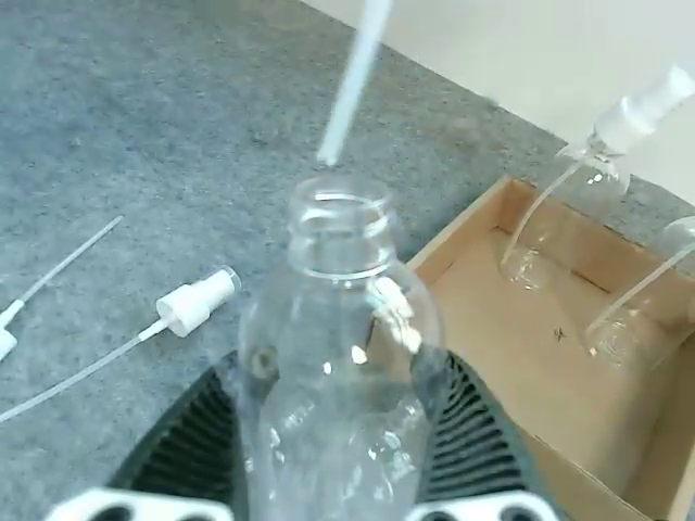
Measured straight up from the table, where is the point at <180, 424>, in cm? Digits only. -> 13.6
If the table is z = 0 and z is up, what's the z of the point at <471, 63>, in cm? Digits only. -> 2.2
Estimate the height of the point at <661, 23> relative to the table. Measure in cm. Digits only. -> 10.9
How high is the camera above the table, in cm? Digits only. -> 22.8
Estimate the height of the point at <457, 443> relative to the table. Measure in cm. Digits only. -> 13.9
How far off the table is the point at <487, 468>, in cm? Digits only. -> 14.4
